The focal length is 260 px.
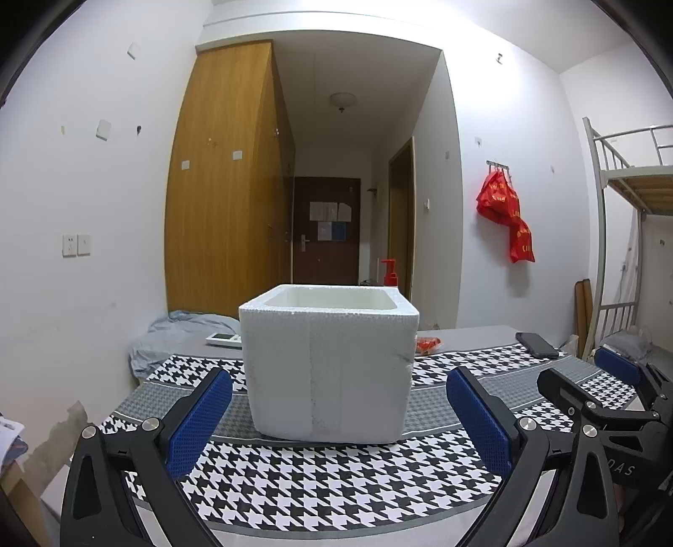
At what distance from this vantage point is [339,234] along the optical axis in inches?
155.79

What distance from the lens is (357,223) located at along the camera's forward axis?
3.95m

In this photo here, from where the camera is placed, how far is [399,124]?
7.781ft

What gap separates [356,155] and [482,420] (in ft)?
14.14

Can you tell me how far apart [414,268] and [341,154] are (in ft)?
8.47

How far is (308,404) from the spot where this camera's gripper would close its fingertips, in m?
0.15

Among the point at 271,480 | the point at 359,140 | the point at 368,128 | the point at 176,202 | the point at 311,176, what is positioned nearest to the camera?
the point at 271,480

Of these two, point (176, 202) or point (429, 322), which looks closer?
point (176, 202)

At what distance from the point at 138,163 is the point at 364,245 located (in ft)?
11.16

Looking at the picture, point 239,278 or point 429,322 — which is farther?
point 429,322

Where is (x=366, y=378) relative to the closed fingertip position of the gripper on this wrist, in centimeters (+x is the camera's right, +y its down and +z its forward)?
(2.9, 5.0, 11.6)

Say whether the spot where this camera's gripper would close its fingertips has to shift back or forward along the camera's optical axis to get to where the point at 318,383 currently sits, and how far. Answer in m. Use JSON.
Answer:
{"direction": "forward", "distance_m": 0.120}

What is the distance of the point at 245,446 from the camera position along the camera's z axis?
0.25 metres

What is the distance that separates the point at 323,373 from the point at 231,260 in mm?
1358

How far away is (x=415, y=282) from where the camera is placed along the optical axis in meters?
2.21

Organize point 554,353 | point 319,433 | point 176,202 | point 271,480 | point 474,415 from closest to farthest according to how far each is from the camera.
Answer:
point 474,415 → point 271,480 → point 319,433 → point 554,353 → point 176,202

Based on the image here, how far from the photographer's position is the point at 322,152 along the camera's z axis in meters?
3.70

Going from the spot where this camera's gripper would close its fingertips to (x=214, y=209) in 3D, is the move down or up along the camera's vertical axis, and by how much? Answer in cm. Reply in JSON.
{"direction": "up", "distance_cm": 53.1}

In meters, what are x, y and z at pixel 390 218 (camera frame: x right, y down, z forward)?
(0.605, -0.863, 2.880)

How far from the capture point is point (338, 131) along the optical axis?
305.3 centimetres

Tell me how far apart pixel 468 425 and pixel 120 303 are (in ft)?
4.64

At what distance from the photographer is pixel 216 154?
1.30 m

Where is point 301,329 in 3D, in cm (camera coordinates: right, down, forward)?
(-3.5, 3.4, 24.0)

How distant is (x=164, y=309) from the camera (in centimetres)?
139.2

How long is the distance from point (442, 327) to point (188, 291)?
1703 mm

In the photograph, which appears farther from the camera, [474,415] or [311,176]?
[311,176]

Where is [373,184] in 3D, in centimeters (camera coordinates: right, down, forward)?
(53.3, -163.7, 364.9)
